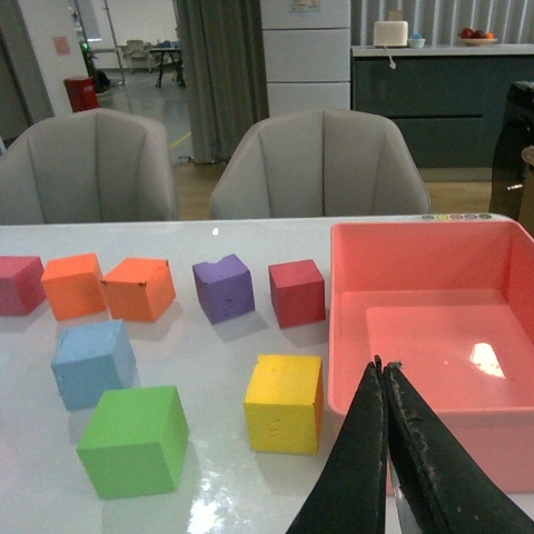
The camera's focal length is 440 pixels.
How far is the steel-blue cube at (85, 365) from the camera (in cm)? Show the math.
Physical size ≈ 7.9 cm
Edges: (55, 374), (132, 354)
Apparent size = sqrt((132 - 55)^2 + (374 - 354)^2) = 80 px
Distance = focal length * physical size / apparent size = 440 * 7.9 / 80 = 43.5 cm
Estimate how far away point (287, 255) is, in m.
0.740
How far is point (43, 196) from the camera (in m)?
1.028
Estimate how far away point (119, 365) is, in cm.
44.8
